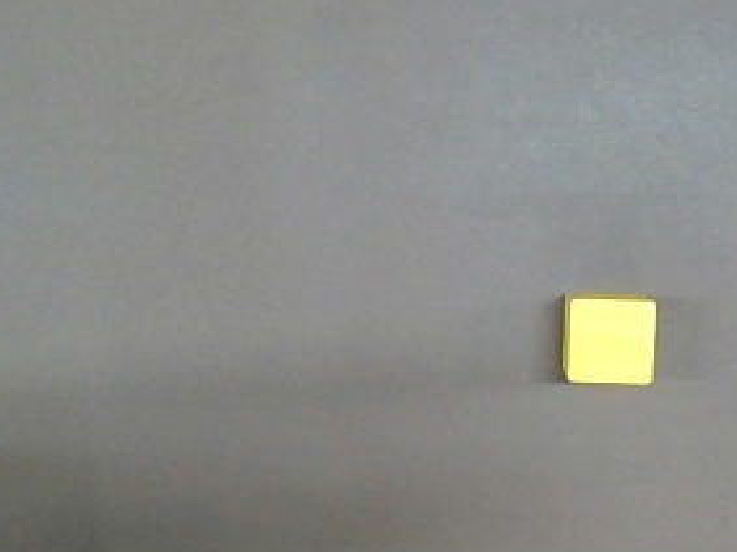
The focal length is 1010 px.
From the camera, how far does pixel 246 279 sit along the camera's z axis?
0.651 meters

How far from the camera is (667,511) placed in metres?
0.627

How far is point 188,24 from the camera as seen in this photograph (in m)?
0.644

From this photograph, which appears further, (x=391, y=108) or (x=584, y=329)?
(x=391, y=108)

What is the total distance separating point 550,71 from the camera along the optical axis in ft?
2.026

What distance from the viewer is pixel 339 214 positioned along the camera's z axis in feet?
2.102

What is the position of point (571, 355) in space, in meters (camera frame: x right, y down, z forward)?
(0.119, 0.046, 0.579)

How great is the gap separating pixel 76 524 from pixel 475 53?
39.6 cm

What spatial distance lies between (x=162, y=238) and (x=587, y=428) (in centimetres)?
29.2

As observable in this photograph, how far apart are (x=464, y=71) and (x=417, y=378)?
0.192m

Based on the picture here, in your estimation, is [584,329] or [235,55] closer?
[584,329]

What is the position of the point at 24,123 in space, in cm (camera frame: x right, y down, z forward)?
(-20.6, -9.1, 66.2)

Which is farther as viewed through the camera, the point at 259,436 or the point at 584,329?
the point at 259,436

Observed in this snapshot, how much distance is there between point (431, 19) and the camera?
24.60 inches

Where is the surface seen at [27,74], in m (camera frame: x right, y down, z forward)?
(-0.203, -0.120, 0.659)

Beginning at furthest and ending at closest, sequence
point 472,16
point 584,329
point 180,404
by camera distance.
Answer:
point 180,404
point 472,16
point 584,329

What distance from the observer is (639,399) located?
2.048 feet

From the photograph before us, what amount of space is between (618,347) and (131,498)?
330 millimetres

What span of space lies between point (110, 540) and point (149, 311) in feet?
0.507

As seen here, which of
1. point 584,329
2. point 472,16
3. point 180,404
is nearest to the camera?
point 584,329

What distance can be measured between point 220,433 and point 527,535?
209 millimetres

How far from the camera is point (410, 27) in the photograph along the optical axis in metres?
0.627

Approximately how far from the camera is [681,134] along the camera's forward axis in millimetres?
610
